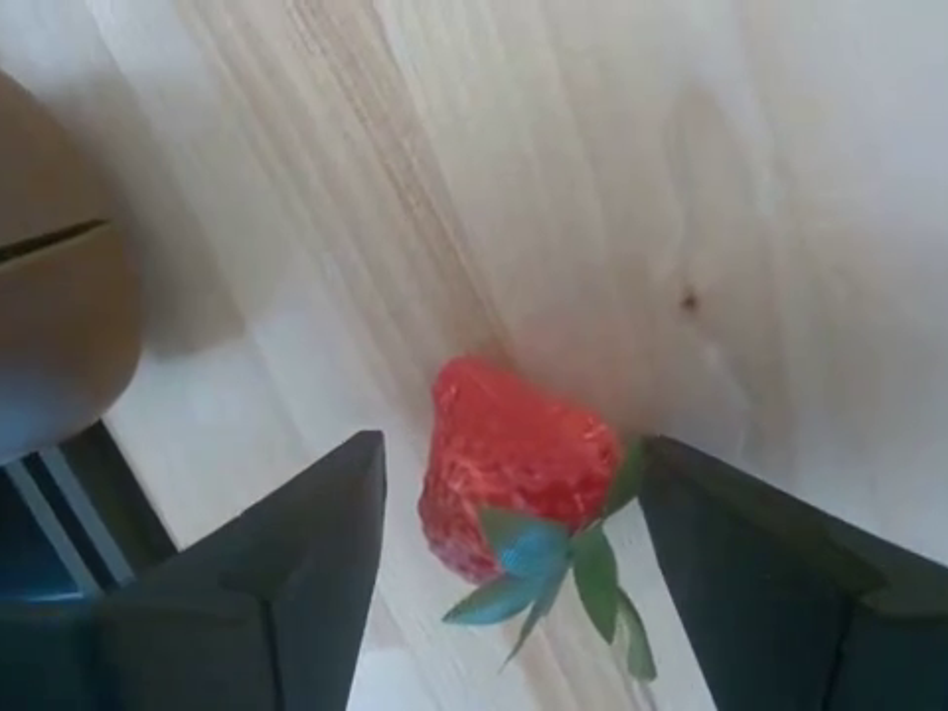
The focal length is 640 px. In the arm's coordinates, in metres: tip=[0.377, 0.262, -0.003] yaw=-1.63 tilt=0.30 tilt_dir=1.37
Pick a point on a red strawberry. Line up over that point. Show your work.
Red strawberry: at (524, 451)
Where the gripper would land: (534, 465)
Gap right in the image ≈ 0.001 m
Gap up in the image ≈ 0.010 m
Image right, in the arm's axes = (cos(yaw), sin(yaw)) = (cos(-1.63), sin(-1.63)) = (-0.059, -0.998)
Image up, in the arm's axes = (-sin(yaw), cos(yaw)) = (0.998, -0.059)
Move = gap right × image right + gap up × image up = 0.001 × (-0.059, -0.998) + 0.010 × (0.998, -0.059) = (0.010, -0.002) m
Goal = tip + move = (0.377, 0.262) + (0.010, -0.002) = (0.387, 0.260) m
Distance to move = √(0.010² + (-0.002)²) = 0.010 m
Lined up before moving (within 0.02 m)? 0.010 < 0.02, so yes
